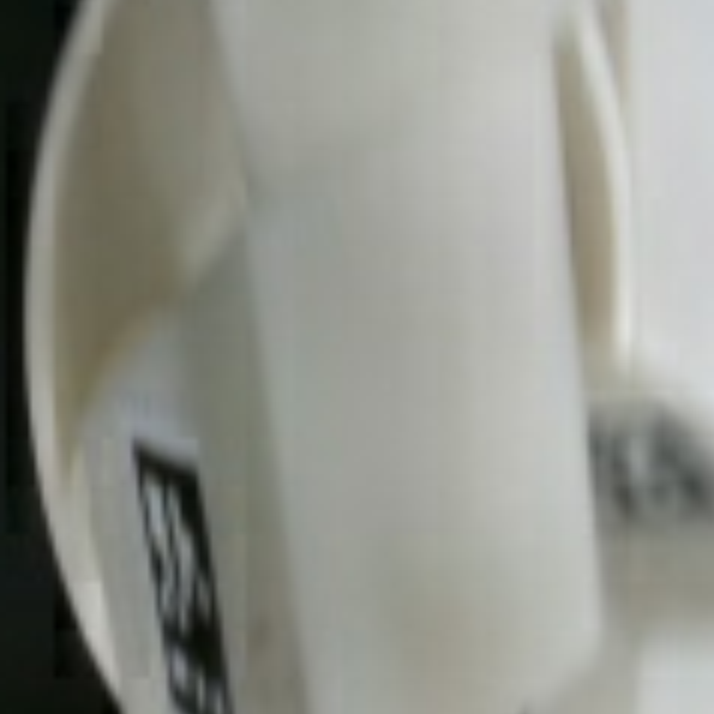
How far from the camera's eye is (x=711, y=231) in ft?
0.53

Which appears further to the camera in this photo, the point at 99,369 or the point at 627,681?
the point at 99,369

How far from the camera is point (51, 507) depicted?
0.15m

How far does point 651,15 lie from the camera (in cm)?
15.5

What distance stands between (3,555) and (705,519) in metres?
0.13

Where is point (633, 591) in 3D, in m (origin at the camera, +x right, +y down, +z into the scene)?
(0.032, 0.015, 0.113)

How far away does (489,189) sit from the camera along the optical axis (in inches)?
3.56

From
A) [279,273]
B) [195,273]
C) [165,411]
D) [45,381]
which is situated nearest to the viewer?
[279,273]

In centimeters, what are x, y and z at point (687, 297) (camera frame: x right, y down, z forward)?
(5.4, -0.5, 16.5)

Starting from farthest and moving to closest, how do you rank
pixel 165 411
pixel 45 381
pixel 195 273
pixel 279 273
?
pixel 195 273, pixel 45 381, pixel 165 411, pixel 279 273

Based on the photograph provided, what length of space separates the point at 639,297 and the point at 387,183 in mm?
89

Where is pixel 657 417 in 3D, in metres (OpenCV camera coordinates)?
(0.043, 0.005, 0.143)

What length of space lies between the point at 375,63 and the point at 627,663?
0.05m

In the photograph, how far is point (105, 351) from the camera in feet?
0.56

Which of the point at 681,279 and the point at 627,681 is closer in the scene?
the point at 627,681

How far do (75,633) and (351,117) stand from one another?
0.421 feet

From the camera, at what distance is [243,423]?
0.09 meters

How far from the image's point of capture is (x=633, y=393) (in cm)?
14.9

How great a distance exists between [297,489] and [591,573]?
34 millimetres

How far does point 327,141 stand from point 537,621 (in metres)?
0.03

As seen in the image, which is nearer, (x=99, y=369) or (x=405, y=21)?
(x=405, y=21)

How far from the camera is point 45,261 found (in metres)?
0.15

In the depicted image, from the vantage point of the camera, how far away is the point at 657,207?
0.529 feet
